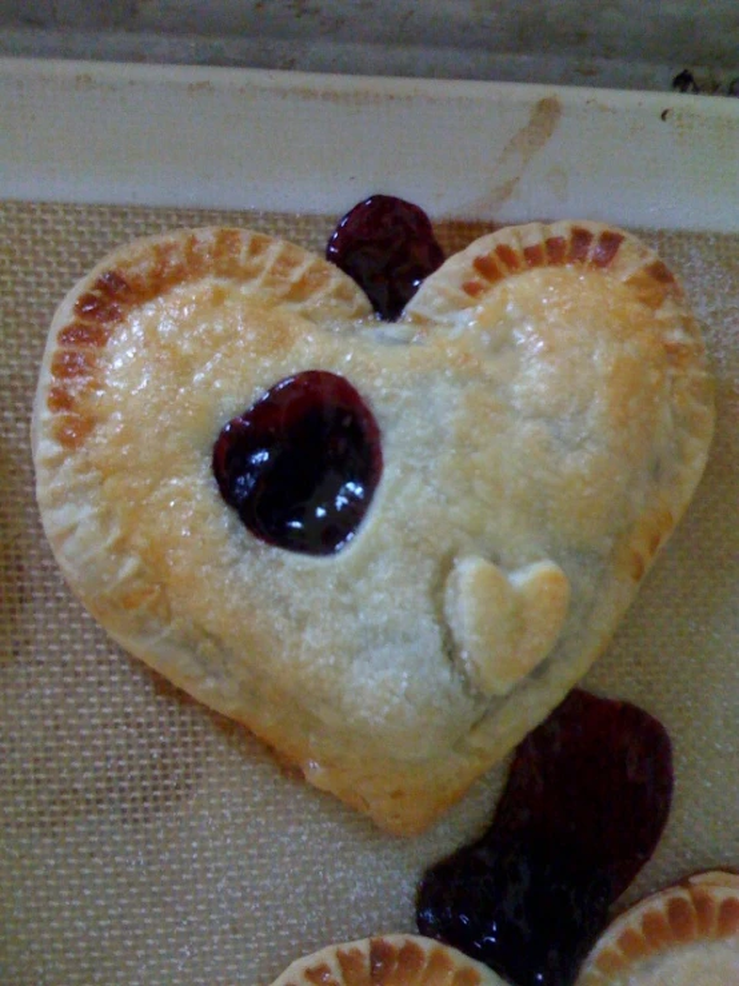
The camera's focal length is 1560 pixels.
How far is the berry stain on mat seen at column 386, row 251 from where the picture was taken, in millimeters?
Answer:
Maybe 257 mm.
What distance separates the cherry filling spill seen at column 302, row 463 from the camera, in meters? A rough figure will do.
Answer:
Its depth is about 0.24 m.
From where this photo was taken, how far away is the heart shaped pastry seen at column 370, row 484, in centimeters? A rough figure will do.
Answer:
Close to 24 cm.
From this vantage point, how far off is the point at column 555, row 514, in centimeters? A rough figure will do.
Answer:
I'd say 24 cm.
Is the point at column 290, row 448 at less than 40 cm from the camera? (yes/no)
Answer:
yes
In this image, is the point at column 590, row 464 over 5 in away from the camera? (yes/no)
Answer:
yes
